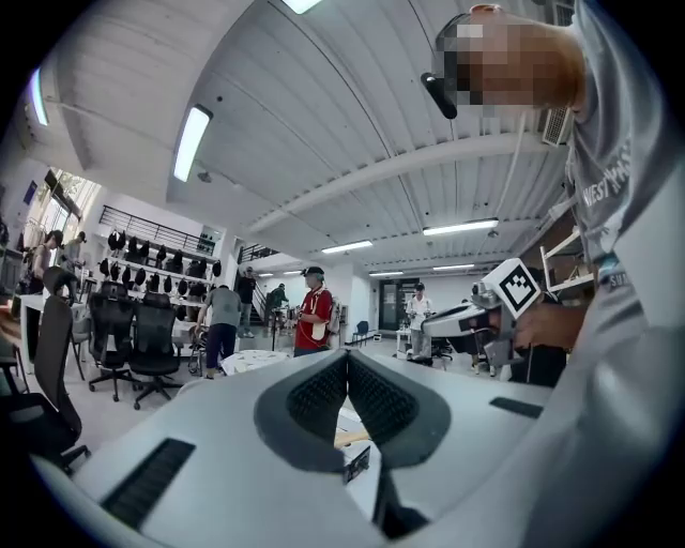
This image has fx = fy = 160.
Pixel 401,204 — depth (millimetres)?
about 2499 mm

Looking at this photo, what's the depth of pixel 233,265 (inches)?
about 188.3 in

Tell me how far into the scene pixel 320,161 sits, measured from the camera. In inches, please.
about 68.3 in

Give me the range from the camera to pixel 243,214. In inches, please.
about 113.3 in

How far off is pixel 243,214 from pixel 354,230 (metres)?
about 2.386 m

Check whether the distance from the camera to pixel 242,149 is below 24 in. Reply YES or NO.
NO

